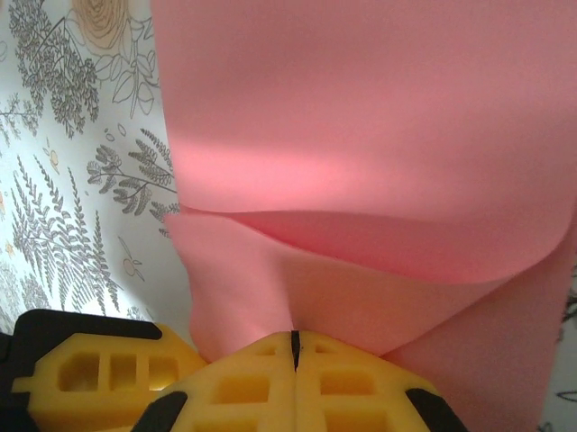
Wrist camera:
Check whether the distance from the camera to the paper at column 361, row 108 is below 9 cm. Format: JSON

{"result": true}

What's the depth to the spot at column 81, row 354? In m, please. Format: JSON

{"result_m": 0.095}

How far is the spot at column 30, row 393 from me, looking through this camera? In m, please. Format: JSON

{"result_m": 0.082}

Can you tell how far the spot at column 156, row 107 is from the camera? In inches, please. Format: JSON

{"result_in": 4.4}

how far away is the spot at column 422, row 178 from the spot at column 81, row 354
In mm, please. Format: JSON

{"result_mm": 97}

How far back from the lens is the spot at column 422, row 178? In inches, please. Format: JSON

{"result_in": 2.5}

